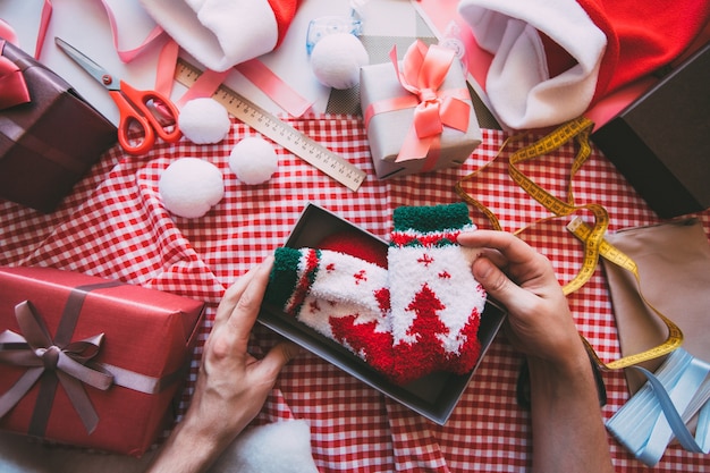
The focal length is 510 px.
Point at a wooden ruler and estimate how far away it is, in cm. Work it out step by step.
Pixel: (279, 131)
Edges: (177, 67), (361, 183)
Apparent size = √((361 − 177)² + (183 − 67)²) = 218 px
Actual size ≈ 21.2 cm
Depth = focal length × actual size / apparent size = 510 × 21.2 / 218 = 49.6 cm
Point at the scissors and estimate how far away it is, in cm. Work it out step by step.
Pixel: (133, 107)
Edges: (55, 37), (174, 142)
Apparent size = √((174 − 55)² + (142 − 37)²) = 159 px
Actual size ≈ 15.1 cm
Depth = focal length × actual size / apparent size = 510 × 15.1 / 159 = 48.4 cm
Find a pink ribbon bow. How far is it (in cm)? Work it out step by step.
Pixel: (429, 98)
Edges: (423, 43), (428, 153)
Apparent size = √((428 − 423)² + (153 − 43)²) = 110 px
Actual size ≈ 9.5 cm
Depth = focal length × actual size / apparent size = 510 × 9.5 / 110 = 44.0 cm
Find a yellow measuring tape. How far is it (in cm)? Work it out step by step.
Pixel: (577, 226)
Edges: (514, 137), (654, 357)
Apparent size = √((654 − 514)² + (357 − 137)²) = 261 px
Actual size ≈ 25.5 cm
Depth = focal length × actual size / apparent size = 510 × 25.5 / 261 = 49.8 cm
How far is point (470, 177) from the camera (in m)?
0.500
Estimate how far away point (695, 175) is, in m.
0.457
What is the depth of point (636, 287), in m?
0.485
